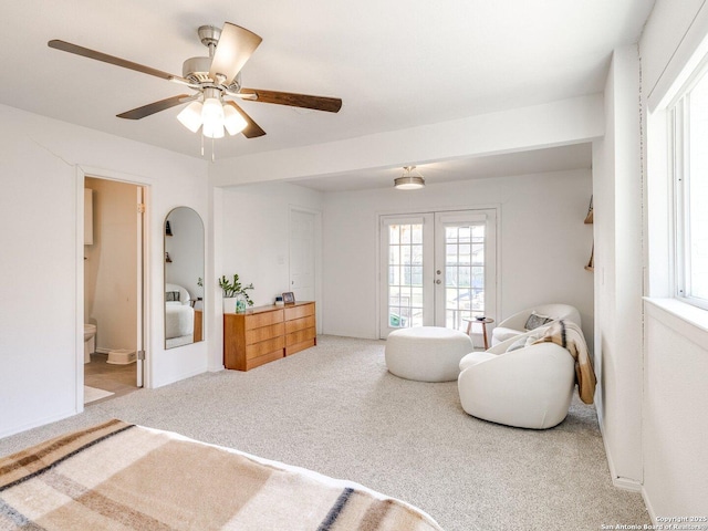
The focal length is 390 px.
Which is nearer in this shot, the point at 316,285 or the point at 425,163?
the point at 425,163

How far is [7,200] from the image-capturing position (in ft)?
9.34

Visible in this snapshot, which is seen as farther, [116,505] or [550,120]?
[550,120]

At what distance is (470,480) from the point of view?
221cm

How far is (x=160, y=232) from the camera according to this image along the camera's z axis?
157 inches

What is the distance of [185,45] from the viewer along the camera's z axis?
6.80 ft

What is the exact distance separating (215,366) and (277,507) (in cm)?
376

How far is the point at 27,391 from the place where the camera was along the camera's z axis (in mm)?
2957

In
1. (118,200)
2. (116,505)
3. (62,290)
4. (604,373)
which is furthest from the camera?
(118,200)

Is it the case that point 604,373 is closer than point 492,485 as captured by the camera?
No

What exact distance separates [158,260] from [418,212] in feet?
11.9

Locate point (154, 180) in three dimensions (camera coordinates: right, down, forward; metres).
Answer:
(-2.01, -0.85, 3.91)

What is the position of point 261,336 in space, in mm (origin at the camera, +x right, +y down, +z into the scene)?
(-1107, 855, 4664)

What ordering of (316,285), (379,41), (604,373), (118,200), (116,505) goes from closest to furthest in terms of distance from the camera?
(116,505)
(379,41)
(604,373)
(118,200)
(316,285)

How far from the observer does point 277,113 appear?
3.03 metres

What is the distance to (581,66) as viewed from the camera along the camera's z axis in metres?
2.33

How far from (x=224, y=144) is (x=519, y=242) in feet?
12.8

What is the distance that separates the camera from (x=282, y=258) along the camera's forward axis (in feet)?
18.6

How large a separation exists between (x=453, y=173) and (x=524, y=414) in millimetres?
3238

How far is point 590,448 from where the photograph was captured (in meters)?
2.56

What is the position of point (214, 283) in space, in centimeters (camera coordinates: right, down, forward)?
(-161, 21, 447)

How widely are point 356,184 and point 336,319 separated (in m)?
2.27

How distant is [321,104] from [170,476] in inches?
69.0
